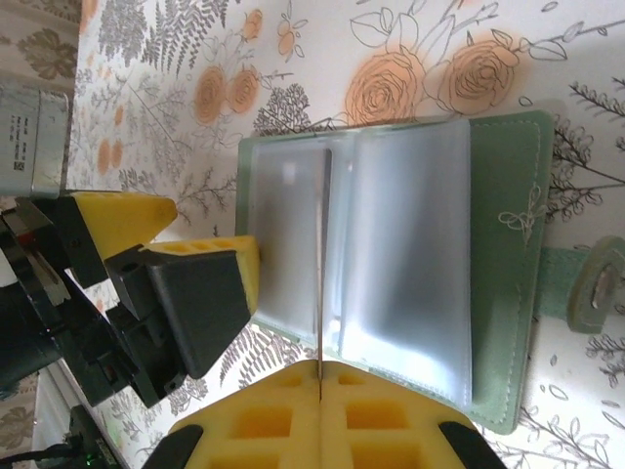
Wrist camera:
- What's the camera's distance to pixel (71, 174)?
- 49.9 centimetres
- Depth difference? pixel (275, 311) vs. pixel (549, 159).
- 7.8 centimetres
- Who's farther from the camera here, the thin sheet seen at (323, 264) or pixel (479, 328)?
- the thin sheet seen at (323, 264)
